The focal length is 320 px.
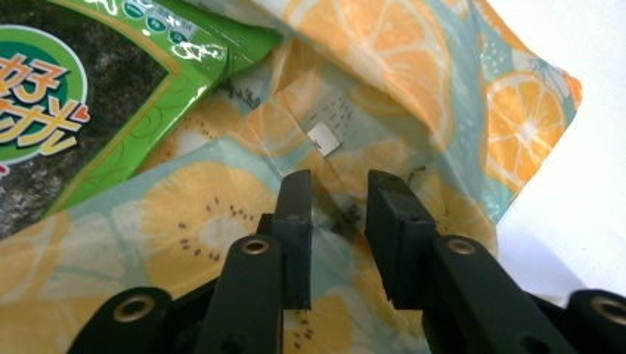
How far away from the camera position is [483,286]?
0.186 feet

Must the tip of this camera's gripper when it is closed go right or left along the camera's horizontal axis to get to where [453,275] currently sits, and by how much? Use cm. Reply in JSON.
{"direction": "right", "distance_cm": 1.7}

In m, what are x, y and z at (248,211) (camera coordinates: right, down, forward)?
(-0.018, 0.010, 0.093)

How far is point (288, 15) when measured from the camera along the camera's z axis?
0.280 ft

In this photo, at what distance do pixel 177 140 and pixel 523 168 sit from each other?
0.375 ft

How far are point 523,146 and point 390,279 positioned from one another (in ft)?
0.24

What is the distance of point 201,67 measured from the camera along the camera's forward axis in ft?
0.38

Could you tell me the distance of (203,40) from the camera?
0.386 feet

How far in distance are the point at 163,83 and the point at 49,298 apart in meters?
0.07

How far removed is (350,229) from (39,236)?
0.270 ft

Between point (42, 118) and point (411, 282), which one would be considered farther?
point (42, 118)

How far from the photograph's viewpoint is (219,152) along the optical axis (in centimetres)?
10.0

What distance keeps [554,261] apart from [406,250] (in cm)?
10.8

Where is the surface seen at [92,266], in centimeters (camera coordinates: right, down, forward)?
(-5.4, 2.2, 7.9)

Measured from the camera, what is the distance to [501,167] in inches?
4.18

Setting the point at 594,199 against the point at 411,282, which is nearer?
the point at 411,282

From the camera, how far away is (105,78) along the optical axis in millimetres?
111

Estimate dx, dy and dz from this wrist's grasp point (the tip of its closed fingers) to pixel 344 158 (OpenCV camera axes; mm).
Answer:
(1, -12, -10)

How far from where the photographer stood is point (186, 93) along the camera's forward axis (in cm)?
11.3

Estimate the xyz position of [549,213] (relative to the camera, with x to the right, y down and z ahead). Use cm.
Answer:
(10.7, 1.7, 14.4)

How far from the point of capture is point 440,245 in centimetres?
6.9

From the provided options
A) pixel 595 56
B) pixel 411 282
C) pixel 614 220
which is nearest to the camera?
pixel 411 282

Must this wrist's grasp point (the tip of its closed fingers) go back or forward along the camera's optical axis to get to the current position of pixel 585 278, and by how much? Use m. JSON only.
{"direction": "forward", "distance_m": 0.025}

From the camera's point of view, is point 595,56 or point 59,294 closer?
point 59,294

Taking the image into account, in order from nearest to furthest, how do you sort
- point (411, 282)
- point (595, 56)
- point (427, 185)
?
point (411, 282), point (427, 185), point (595, 56)

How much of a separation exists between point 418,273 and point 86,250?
0.08 metres

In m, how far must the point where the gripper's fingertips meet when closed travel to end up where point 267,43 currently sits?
0.06
